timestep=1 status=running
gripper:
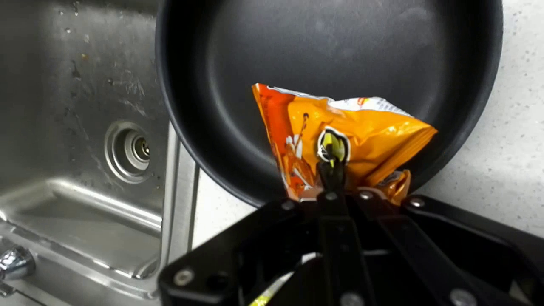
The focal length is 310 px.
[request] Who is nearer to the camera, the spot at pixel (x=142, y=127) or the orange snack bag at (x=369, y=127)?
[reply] the orange snack bag at (x=369, y=127)
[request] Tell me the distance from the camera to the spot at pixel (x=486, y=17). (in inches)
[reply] 8.3 inches
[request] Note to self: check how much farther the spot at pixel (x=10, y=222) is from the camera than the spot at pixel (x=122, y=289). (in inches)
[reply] 3.2 inches
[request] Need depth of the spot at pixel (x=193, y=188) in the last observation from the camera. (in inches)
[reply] 14.8 inches
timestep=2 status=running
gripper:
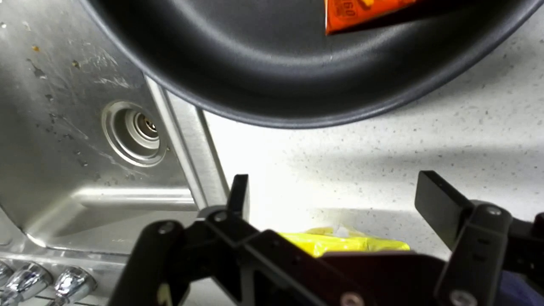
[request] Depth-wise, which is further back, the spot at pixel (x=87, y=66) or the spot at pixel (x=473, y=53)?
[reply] the spot at pixel (x=87, y=66)
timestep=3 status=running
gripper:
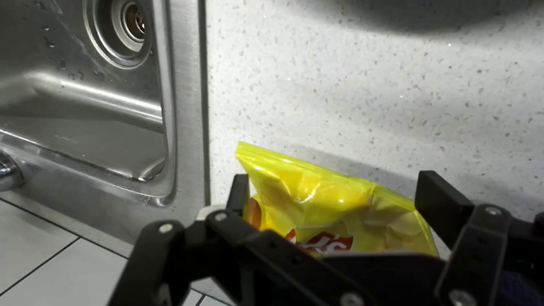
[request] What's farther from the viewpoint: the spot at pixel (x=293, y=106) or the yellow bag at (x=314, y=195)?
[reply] the spot at pixel (x=293, y=106)
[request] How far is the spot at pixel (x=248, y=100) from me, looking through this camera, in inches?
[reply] 9.3 inches
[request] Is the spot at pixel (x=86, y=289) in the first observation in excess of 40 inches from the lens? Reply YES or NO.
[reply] NO
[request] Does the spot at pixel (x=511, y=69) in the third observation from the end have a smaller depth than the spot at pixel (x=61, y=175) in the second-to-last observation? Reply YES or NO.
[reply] YES
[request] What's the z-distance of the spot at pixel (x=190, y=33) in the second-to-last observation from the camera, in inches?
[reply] 9.1 inches
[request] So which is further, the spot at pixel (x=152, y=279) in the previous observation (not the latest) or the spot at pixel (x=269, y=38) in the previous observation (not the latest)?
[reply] the spot at pixel (x=269, y=38) in the previous observation (not the latest)
